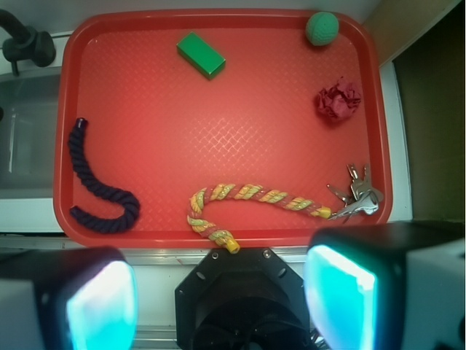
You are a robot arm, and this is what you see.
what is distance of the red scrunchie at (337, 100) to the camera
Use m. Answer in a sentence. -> The red scrunchie at (337, 100) sits 0.285 m from the camera.
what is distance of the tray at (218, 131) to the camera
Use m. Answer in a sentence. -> The tray at (218, 131) sits 0.301 m from the camera.
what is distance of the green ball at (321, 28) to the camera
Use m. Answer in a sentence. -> The green ball at (321, 28) sits 0.286 m from the camera.
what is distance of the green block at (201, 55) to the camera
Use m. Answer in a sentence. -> The green block at (201, 55) sits 0.300 m from the camera.
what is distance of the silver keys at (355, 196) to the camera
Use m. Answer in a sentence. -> The silver keys at (355, 196) sits 0.291 m from the camera.
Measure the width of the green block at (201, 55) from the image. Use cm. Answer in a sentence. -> The span of the green block at (201, 55) from edge to edge is 3.2 cm.
